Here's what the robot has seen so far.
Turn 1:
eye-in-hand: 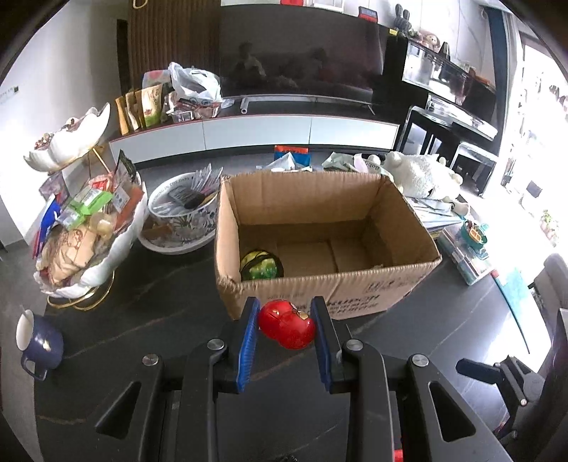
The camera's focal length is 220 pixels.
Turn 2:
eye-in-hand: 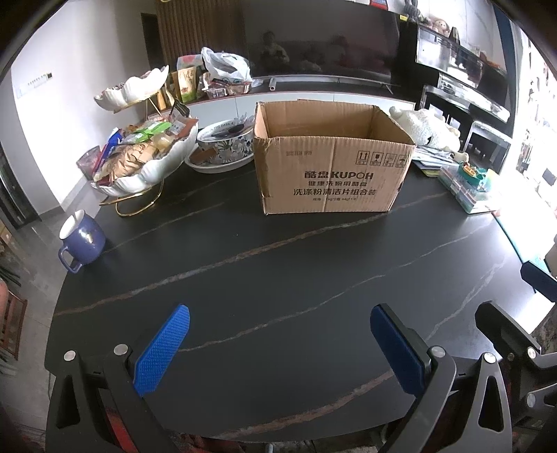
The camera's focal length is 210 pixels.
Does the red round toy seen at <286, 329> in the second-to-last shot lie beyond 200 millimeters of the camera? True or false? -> False.
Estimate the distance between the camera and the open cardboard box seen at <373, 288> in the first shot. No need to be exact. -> Approximately 211 millimeters.
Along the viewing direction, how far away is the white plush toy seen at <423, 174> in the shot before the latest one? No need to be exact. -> Approximately 428 millimeters.
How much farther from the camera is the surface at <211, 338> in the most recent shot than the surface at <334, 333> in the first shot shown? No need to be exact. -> 157 millimeters.
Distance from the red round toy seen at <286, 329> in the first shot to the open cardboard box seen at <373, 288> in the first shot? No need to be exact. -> Approximately 146 millimeters.
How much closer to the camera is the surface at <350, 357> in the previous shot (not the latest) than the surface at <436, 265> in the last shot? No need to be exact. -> 215 millimeters.
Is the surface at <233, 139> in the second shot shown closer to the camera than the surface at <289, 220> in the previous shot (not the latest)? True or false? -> False.
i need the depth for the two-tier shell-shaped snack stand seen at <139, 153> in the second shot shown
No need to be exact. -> Approximately 317 millimeters.
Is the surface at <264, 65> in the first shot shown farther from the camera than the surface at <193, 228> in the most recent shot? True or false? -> True.
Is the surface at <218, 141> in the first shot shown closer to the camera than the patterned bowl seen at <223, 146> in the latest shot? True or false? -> False.
